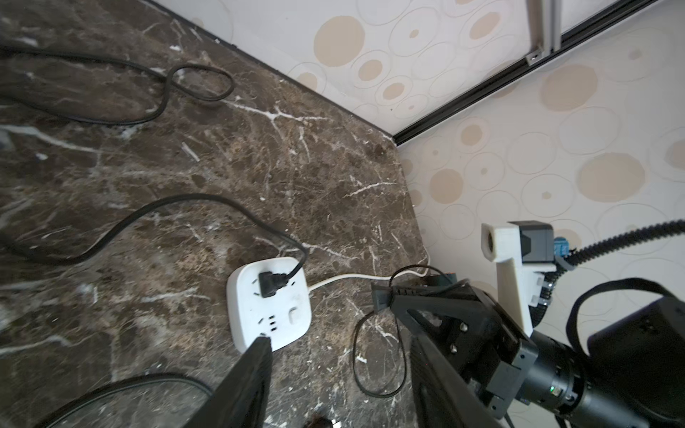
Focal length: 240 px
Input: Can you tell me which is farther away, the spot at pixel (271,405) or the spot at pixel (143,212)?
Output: The spot at pixel (271,405) lies farther out.
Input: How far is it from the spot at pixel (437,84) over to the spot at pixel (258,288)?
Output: They're about 67.4 centimeters apart.
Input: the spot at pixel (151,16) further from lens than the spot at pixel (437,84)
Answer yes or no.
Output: no
